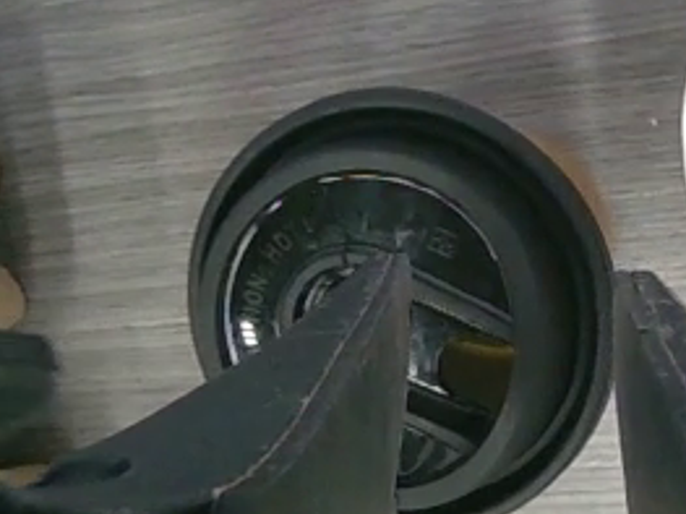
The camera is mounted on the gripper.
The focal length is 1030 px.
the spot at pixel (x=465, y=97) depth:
286 millimetres
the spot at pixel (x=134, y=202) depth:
333 millimetres
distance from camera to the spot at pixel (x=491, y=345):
181 millimetres
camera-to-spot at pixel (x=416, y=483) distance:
191 millimetres
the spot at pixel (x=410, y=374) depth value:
183 millimetres
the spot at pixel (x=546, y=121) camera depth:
278 millimetres
